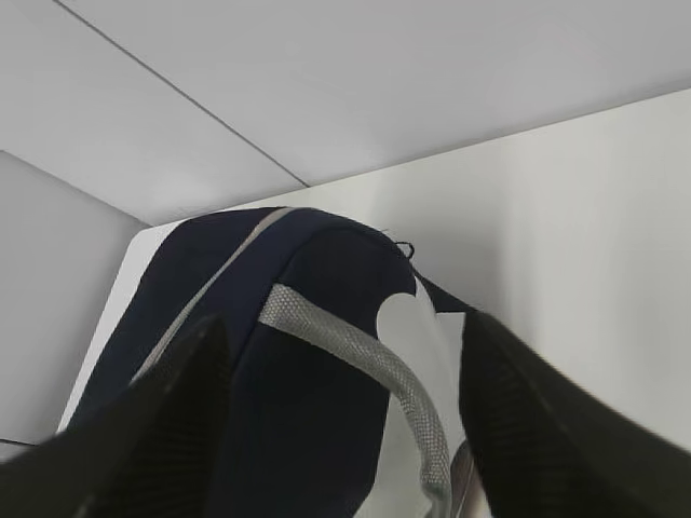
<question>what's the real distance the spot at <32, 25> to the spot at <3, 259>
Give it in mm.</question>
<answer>about 445mm</answer>
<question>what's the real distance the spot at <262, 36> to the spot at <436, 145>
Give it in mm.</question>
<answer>about 189mm</answer>
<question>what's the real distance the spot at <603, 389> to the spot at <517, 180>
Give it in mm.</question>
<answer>about 180mm</answer>
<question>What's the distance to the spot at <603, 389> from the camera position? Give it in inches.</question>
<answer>about 13.1in</answer>
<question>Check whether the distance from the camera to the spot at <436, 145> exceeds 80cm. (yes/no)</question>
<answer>no</answer>
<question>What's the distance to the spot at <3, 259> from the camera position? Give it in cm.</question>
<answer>about 79.8cm</answer>
